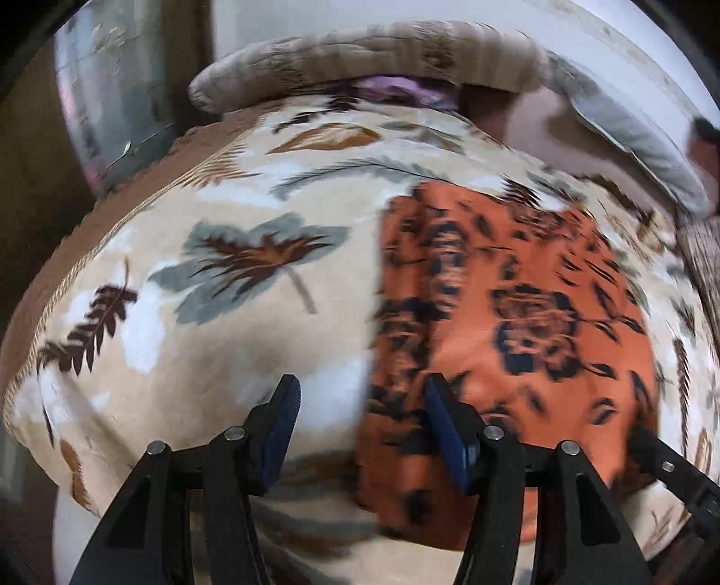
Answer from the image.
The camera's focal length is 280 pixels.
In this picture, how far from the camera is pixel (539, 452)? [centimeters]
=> Along the camera's viewing axis, pixel (539, 452) is 6.5 centimeters out.
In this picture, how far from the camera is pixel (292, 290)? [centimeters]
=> Along the camera's viewing axis, pixel (292, 290) is 18.5 centimeters out.
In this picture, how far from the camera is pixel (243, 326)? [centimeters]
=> Along the camera's viewing axis, pixel (243, 326) is 16.8 centimeters out.
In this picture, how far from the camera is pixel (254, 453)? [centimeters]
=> Along the camera's viewing axis, pixel (254, 453) is 6.7 centimeters out.
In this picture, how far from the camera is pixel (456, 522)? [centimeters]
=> Along the camera's viewing axis, pixel (456, 522) is 7.1 centimeters out.
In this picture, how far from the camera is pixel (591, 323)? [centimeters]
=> Along the camera's viewing axis, pixel (591, 323) is 14.0 centimeters out.
